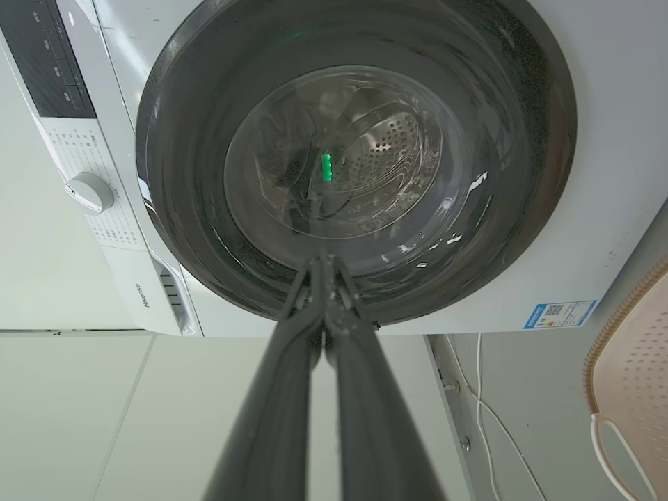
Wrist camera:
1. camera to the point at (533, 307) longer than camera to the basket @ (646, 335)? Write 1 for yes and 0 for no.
1
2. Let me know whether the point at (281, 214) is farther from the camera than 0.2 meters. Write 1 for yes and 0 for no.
1
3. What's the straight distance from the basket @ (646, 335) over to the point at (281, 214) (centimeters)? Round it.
~51 centimeters.
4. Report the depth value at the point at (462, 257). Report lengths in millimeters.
~485 millimeters.
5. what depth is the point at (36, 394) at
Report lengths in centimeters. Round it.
~131 centimeters.
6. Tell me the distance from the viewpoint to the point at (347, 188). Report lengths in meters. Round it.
~0.47 meters.
